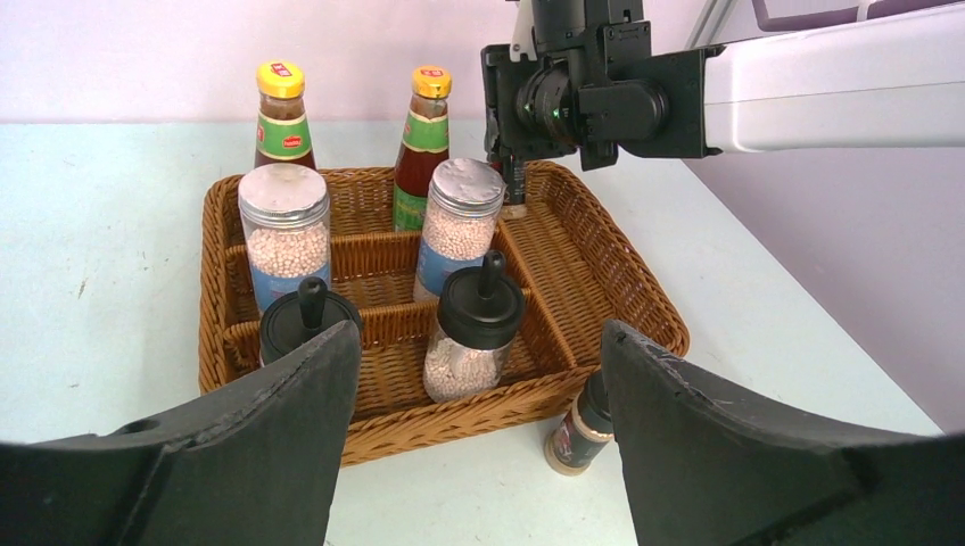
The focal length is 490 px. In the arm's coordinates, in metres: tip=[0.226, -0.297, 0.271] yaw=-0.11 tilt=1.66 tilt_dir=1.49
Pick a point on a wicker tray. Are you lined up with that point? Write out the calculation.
Wicker tray: at (638, 307)
Going straight down, the gripper lands: below the picture
Gap right in the picture ≈ 0.204 m
Gap up in the picture ≈ 0.228 m
Picture right, in the arm's axes = (cos(yaw), sin(yaw)) = (cos(-0.11), sin(-0.11)) = (0.994, -0.110)
Picture up, in the arm's axes = (-sin(yaw), cos(yaw)) = (0.110, 0.994)
Move = gap right * picture right + gap up * picture up = 0.204 * (0.994, -0.110) + 0.228 * (0.110, 0.994) = (0.228, 0.204) m
New position = tip + move = (0.226, -0.297) + (0.228, 0.204) = (0.454, -0.093) m
Distance to move = sqrt(0.228^2 + 0.204^2) = 0.306 m
Lined up (within 0.02 m)? 0.306 >= 0.02, so no
